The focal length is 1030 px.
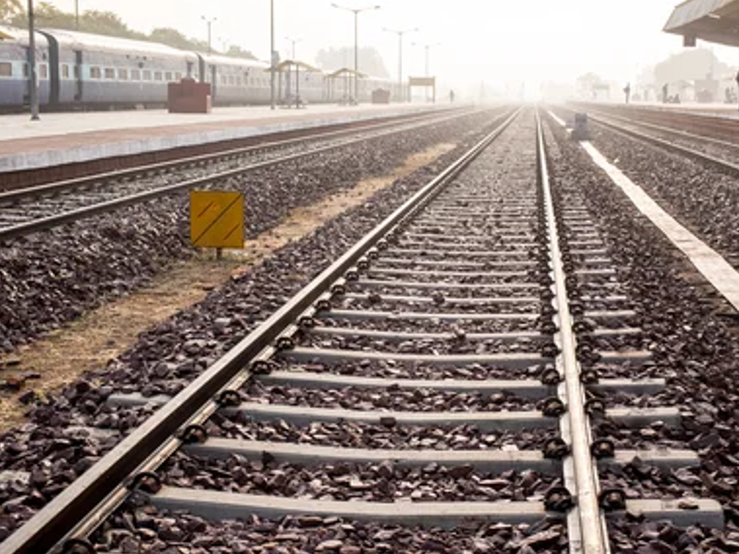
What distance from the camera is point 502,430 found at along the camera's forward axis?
483cm

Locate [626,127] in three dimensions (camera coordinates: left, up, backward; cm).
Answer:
(-1059, 615, -4185)

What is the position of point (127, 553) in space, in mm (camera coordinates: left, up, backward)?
(826, -946, -3604)

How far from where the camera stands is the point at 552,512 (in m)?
3.80

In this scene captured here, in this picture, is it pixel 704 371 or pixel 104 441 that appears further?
pixel 704 371

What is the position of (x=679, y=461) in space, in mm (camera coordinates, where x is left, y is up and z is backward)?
(-1328, -791, -4332)

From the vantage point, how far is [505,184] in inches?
703

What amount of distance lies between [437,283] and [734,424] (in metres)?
3.73

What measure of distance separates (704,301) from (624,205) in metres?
6.69

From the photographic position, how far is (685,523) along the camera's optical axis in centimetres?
379

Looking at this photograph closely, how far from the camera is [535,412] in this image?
194 inches

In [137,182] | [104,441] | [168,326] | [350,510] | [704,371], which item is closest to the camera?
[350,510]

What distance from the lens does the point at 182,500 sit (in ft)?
13.1

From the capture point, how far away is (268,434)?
4.80m

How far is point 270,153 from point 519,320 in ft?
56.6

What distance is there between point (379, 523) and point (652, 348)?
9.78 feet

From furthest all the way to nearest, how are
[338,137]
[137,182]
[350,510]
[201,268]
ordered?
[338,137] > [137,182] > [201,268] > [350,510]

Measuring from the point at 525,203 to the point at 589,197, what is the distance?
1511mm

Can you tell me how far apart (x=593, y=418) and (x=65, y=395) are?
111 inches

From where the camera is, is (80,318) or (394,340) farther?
(80,318)

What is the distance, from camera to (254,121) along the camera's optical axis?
113ft

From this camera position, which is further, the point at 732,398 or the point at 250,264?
the point at 250,264

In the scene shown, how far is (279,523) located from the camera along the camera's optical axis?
3.87m
